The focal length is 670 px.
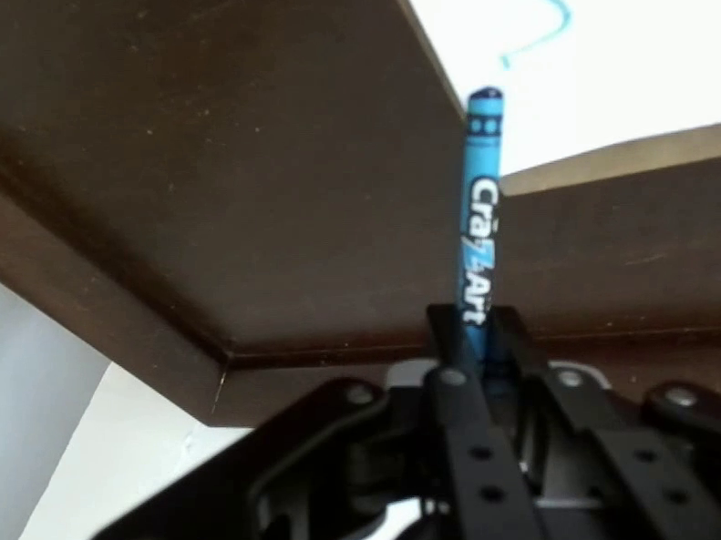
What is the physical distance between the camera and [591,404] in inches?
4.70

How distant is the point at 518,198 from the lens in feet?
0.721

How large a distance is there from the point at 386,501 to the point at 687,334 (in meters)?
0.178

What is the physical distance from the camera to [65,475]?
0.515 m

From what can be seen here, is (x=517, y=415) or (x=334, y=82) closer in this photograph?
(x=517, y=415)

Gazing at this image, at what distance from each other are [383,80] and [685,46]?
82 mm

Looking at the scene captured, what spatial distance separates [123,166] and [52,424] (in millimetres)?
1437

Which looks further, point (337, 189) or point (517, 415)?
point (337, 189)

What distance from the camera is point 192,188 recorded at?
25.7 centimetres

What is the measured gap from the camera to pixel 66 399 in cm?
154.3

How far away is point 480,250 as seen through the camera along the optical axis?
15.5cm

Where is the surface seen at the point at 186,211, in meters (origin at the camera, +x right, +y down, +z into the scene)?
(-0.071, -0.024, 0.271)

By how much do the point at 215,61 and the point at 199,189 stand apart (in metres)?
0.066

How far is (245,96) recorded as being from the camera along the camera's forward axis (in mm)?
212

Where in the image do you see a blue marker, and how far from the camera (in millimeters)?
(479, 205), 152 millimeters

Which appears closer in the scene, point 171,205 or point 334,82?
point 334,82

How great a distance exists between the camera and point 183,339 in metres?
0.352

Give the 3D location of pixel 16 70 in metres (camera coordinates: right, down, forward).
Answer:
(-0.118, -0.069, 0.227)
